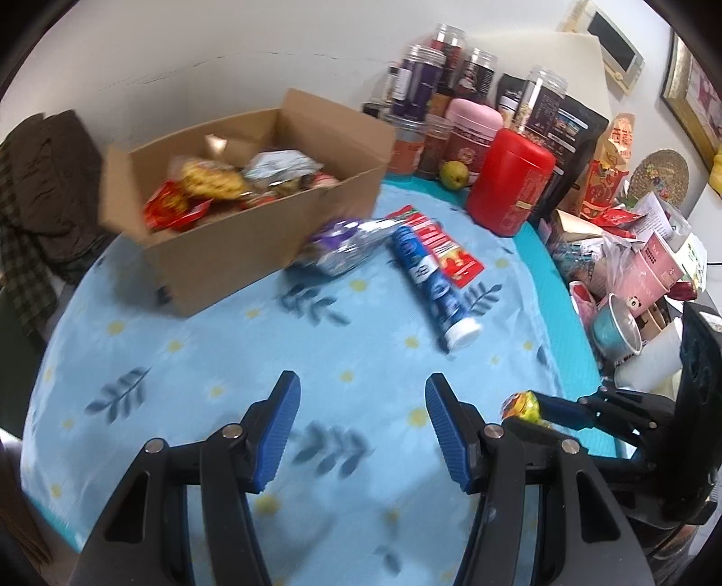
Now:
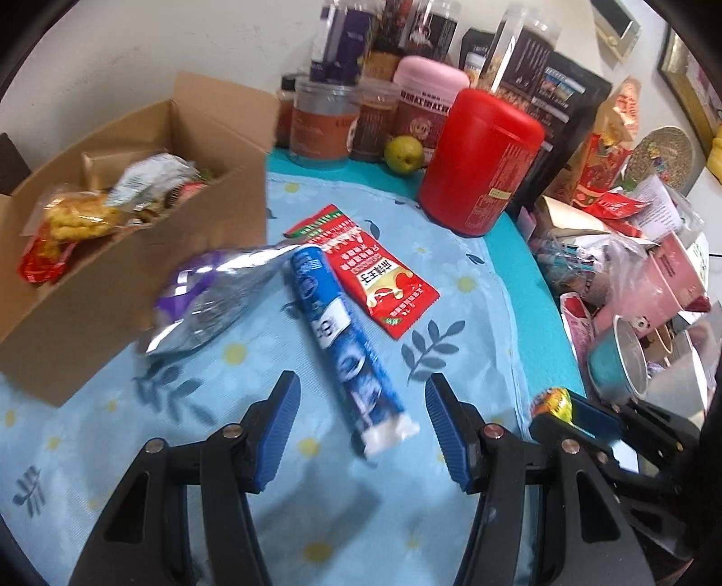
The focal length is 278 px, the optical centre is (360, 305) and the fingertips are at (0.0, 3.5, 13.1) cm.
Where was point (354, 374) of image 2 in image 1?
[442, 294]
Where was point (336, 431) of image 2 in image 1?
[428, 336]
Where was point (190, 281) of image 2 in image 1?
[342, 229]
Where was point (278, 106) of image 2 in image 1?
[396, 135]
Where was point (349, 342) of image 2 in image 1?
[438, 277]
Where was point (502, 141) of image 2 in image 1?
[525, 168]
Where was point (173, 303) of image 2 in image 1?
[331, 240]
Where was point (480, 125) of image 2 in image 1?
[511, 156]
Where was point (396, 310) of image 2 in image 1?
[458, 271]
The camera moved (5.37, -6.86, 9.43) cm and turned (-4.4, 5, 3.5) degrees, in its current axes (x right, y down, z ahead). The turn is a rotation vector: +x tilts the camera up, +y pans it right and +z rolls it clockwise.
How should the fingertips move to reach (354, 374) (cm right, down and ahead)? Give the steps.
Same point in image 1: (442, 294)
Lens distortion: small
With the camera's turn undone = (442, 294) rotated by (4.4, -5, -3.5) degrees = (415, 269)
Shift in y = 269 - 374 = -105 px
Pixels from centre = 269 - 305 = -36 px
Depth = (focal length * move down - pixels from centre * move ahead) / shift = (278 * (-6.86) - (-36) * 9.43) / (-105) = (-1907.08 - (-339.48)) / (-105) = -1567.6 / (-105) = 14.9 cm
Right of the camera = (x - centre x) * depth / focal length = (354 - 360) * 14.9 / 278 = -0.3 cm
Down from the camera = (y - centre y) * depth / focal length = (374 - 305) * 14.9 / 278 = 3.7 cm
From the fingertips = (right, down, depth) - fingertips = (-0.3, 3.7, 14.9) - (0.0, 3.5, 13.1) = (-0.3, 0.2, 1.8) cm
Between the fingers? no
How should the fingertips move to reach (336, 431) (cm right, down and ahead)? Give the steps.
Same point in image 1: (428, 336)
Lens distortion: too large to triangulate
Estimated depth: about 14.9 cm
Right of the camera: about -1.4 cm
Down from the camera: about 7.3 cm
From the fingertips = (right, down, depth) - fingertips = (-1.4, 7.3, 14.9) - (0.0, 3.5, 13.1) = (-1.4, 3.8, 1.8) cm
Between the fingers? no
